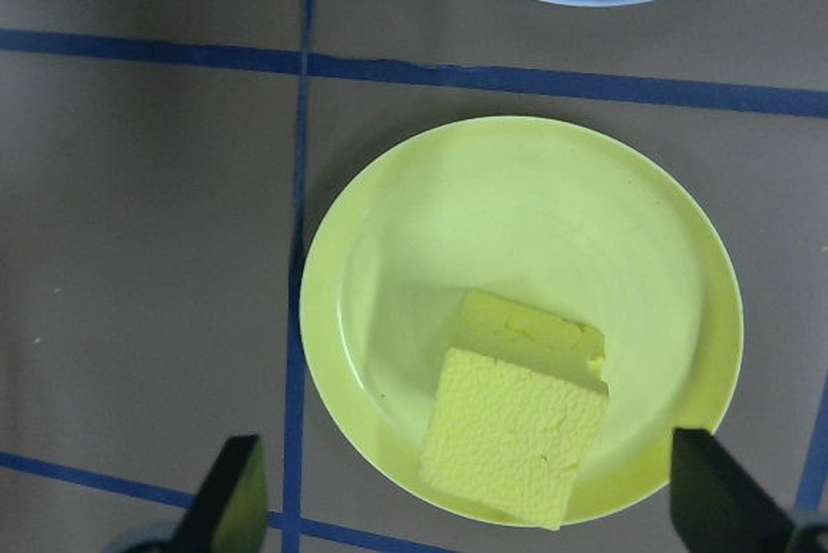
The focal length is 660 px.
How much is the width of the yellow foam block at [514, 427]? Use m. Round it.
around 0.06 meters
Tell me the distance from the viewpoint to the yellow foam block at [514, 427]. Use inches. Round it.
around 10 inches
